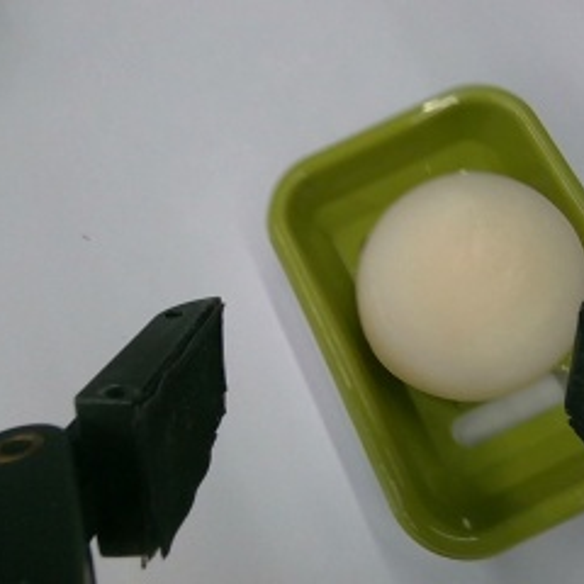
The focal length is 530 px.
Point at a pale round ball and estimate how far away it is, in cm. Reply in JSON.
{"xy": [475, 298], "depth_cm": 14.2}
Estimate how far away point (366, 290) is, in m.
0.156
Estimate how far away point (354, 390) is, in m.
0.151
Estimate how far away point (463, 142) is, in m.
0.184
